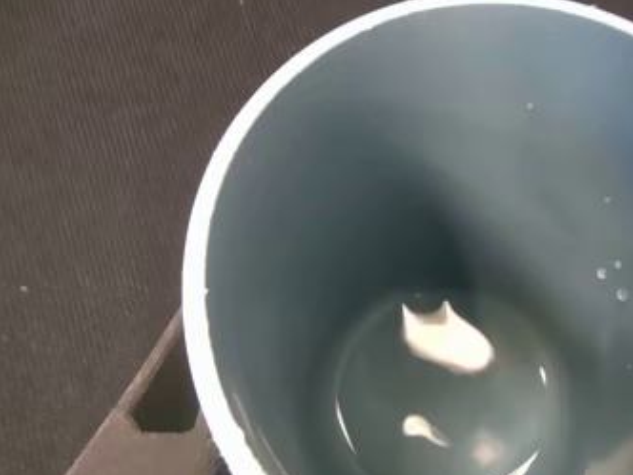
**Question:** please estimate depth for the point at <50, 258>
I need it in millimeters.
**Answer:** 196 mm

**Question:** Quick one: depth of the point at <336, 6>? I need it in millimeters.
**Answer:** 213 mm

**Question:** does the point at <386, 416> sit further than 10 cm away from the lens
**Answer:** yep

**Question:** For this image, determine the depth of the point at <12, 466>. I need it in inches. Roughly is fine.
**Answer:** 7 in

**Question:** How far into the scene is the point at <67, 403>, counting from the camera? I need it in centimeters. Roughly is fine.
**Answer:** 18 cm

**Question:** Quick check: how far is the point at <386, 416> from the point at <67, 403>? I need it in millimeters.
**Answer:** 88 mm

